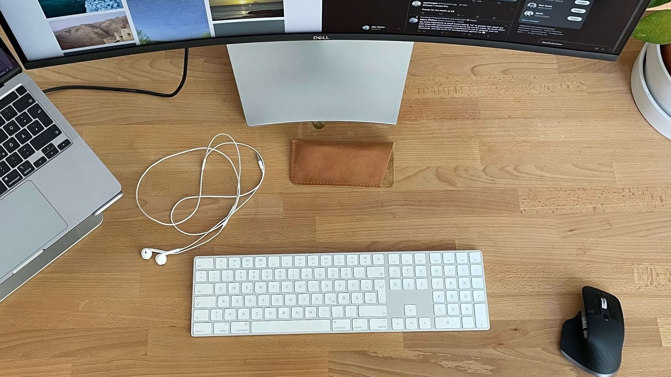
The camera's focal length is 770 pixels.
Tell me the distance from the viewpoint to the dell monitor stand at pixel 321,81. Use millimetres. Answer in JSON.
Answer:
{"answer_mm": 1152}
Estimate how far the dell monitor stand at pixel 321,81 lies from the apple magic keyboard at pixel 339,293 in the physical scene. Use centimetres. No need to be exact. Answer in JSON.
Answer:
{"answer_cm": 31}
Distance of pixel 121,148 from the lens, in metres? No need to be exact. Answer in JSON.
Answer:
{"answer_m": 1.18}
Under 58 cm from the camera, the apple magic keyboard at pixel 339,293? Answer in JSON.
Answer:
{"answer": false}
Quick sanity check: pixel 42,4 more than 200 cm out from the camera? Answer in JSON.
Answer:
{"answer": false}
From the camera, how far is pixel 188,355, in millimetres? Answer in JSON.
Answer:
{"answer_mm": 1059}
